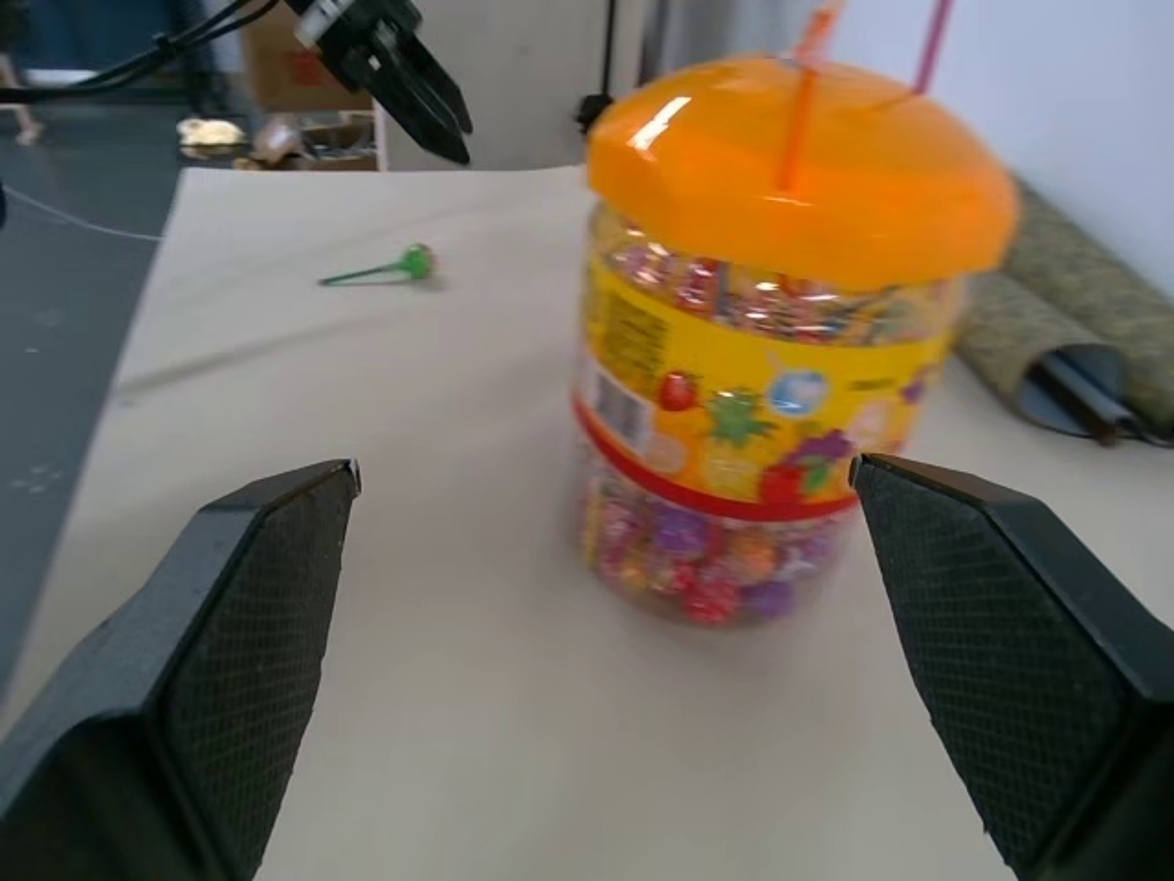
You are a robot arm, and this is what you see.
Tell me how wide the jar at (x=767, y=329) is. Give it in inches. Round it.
about 5 in

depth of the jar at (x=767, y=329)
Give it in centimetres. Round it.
about 21 cm

